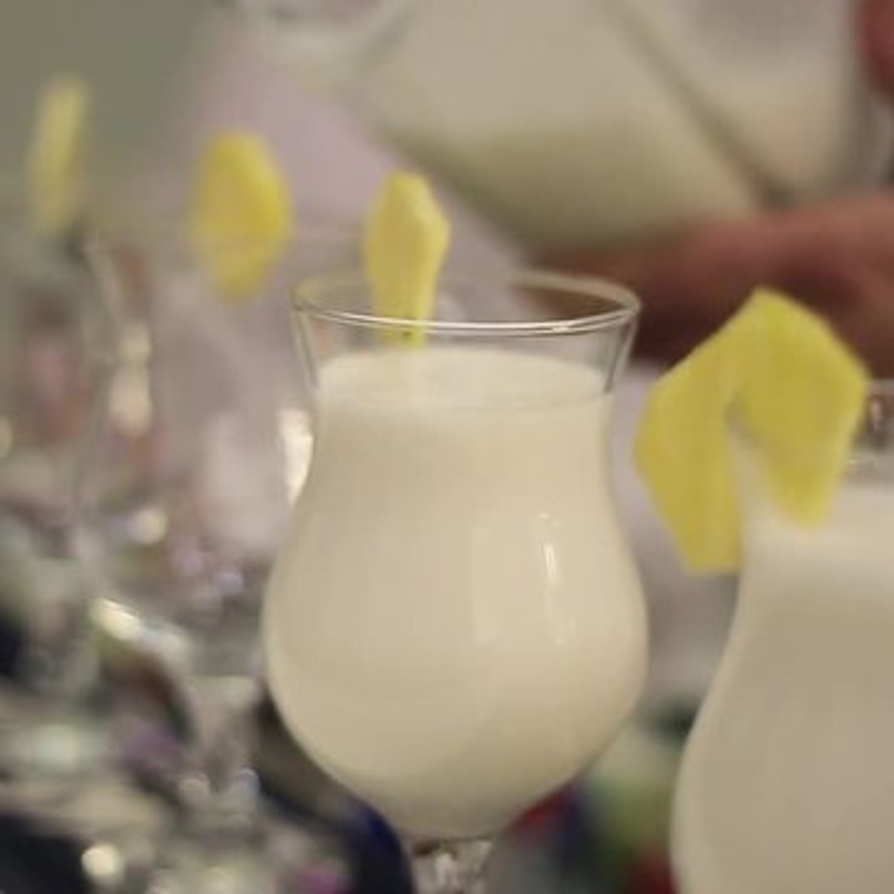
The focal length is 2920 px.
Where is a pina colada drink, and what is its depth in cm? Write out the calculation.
Pixel: (453, 587)
Edges: (448, 835), (463, 348)
Size in the image = sqrt((463 - 448)^2 + (835 - 348)^2) = 487 px
Physical size ≈ 9.9 cm
Distance = focal length * physical size / size in the image = 2920 * 9.9 / 487 = 59.4 cm
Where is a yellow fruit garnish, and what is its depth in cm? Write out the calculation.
Pixel: (771, 413)
Edges: (671, 535), (825, 324)
Size in the image = sqrt((825 - 671)^2 + (535 - 324)^2) = 261 px
Physical size ≈ 4.9 cm
Distance = focal length * physical size / size in the image = 2920 * 4.9 / 261 = 54.8 cm
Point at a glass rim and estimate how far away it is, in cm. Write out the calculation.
Pixel: (478, 329)
Edges: (291, 301), (641, 306)
Size in the image = sqrt((641 - 291)^2 + (306 - 301)^2) = 350 px
Physical size ≈ 7.3 cm
Distance = focal length * physical size / size in the image = 2920 * 7.3 / 350 = 60.9 cm
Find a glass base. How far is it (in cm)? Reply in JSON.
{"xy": [8, 726], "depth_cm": 80.5}
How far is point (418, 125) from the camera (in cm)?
71.0
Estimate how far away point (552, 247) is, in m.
0.734
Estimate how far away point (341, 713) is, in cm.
58.9
